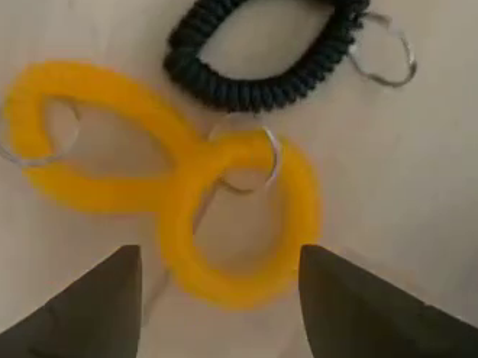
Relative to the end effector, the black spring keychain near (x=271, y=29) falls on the right.
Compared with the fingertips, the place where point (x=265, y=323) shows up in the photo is lower.
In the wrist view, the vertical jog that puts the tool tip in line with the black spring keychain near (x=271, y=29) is 0.050 m up.
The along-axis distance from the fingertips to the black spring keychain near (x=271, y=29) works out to 0.055 m.
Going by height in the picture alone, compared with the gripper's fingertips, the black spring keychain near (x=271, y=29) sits higher.
